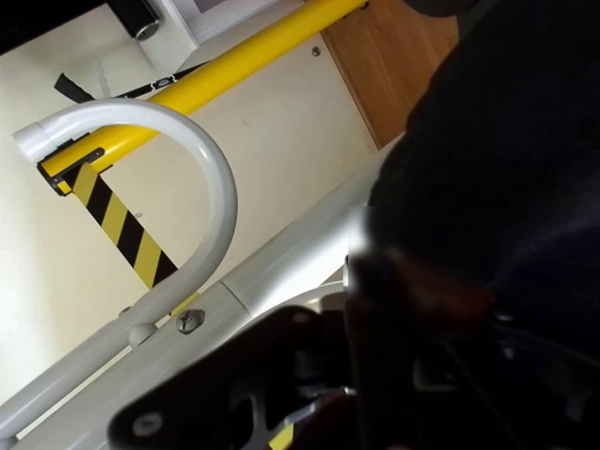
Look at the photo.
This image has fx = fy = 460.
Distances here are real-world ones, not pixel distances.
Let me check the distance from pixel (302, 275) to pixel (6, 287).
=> distance from pixel (302, 275) to pixel (6, 287) is roughly 1411 millimetres
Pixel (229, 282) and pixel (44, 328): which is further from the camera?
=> Between pixel (229, 282) and pixel (44, 328), the greater distance from the camera belongs to pixel (44, 328).
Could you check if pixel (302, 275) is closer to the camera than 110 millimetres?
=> no
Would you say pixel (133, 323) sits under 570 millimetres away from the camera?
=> yes
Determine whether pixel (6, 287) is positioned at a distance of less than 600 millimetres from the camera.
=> no
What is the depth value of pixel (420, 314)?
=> In camera coordinates, pixel (420, 314) has a depth of 124 millimetres.
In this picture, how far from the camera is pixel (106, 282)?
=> Measured from the camera, pixel (106, 282) is 1482 millimetres away.
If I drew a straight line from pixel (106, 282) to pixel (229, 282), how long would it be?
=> The 3D distance between pixel (106, 282) and pixel (229, 282) comes to 1386 millimetres.
